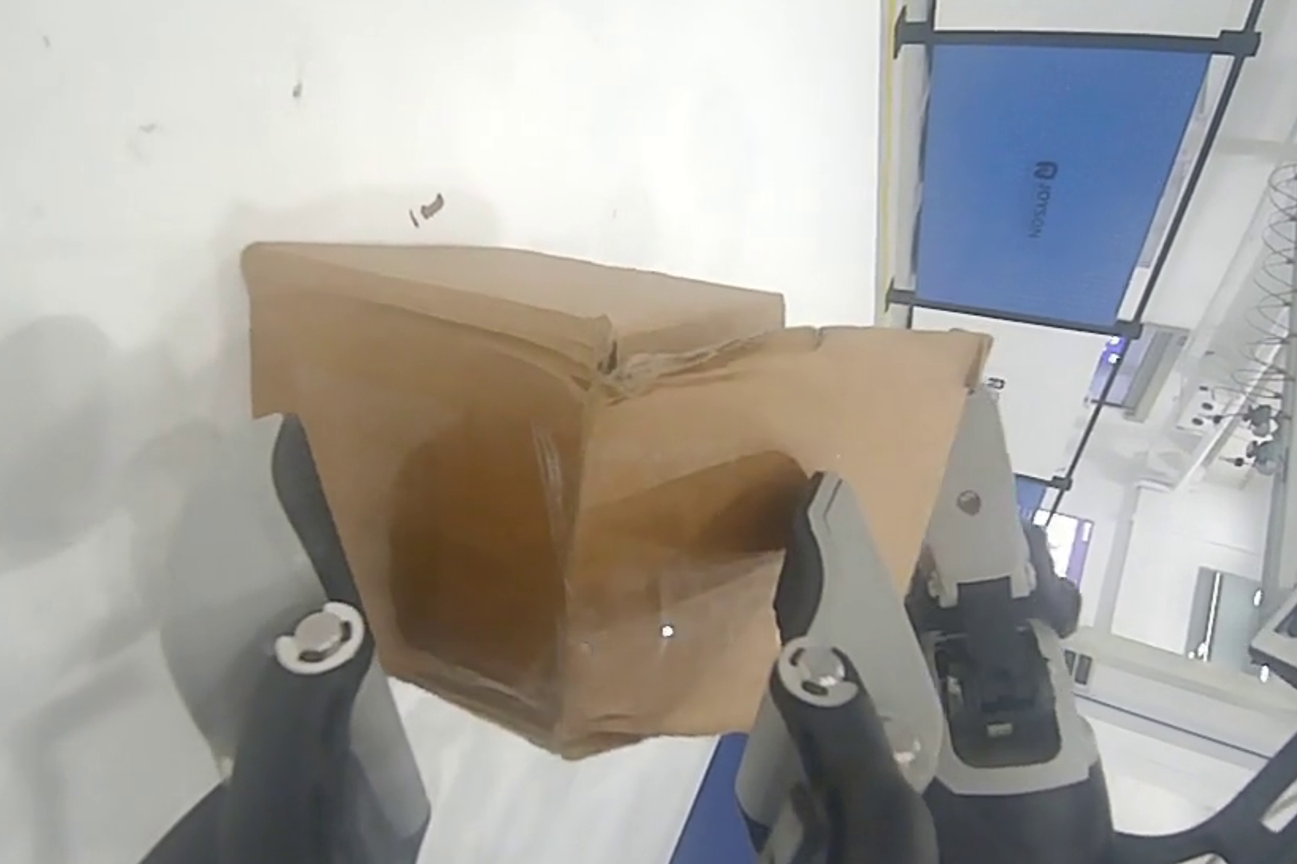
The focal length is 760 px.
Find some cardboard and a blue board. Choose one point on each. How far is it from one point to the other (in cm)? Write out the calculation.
Cardboard: at (563, 458), depth: about 10.4 cm
Blue board: at (1050, 151), depth: about 297.9 cm
Offset in the image plane: about 230.7 cm
Depth offset = 297.9 - 10.4 = 287.5 cm
Total distance = sqrt(offset in the image plane^2 + depth offset^2) = sqrt(230.7^2 + 287.5^2) = 368.6 cm
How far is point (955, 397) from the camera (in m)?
0.15
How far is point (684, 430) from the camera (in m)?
0.11
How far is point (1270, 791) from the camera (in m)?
0.20
